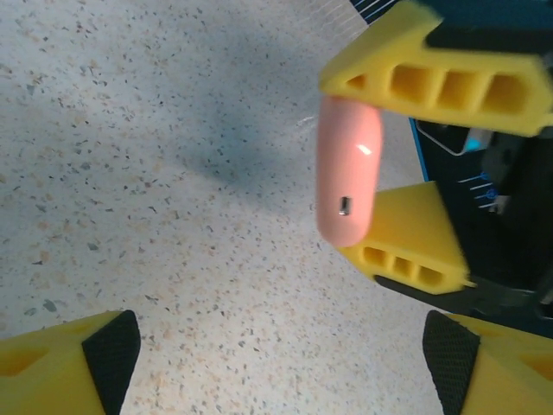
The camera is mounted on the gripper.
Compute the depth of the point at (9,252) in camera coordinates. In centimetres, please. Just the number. 11.5
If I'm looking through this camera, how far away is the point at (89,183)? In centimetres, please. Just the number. 14.3
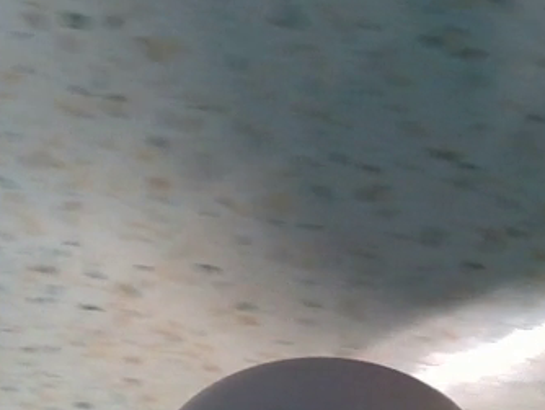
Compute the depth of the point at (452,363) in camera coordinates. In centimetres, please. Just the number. 11.7
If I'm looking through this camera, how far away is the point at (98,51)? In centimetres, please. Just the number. 11.7
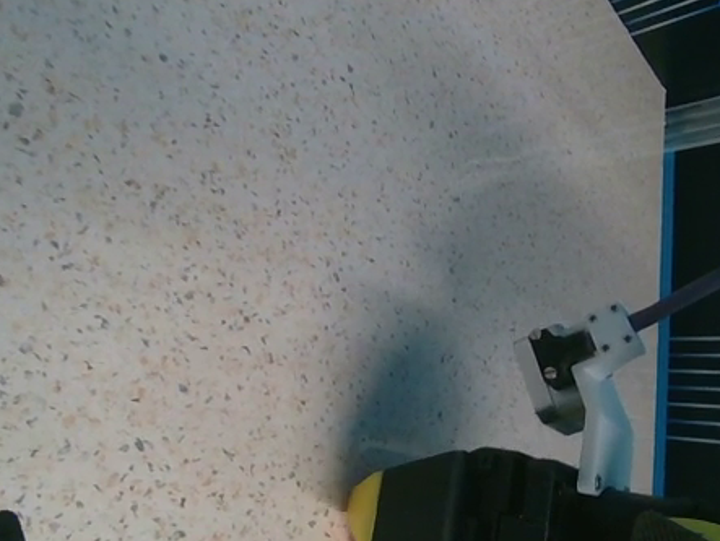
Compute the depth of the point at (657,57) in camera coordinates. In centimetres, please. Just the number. 69.7
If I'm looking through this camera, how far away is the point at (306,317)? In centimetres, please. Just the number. 28.5
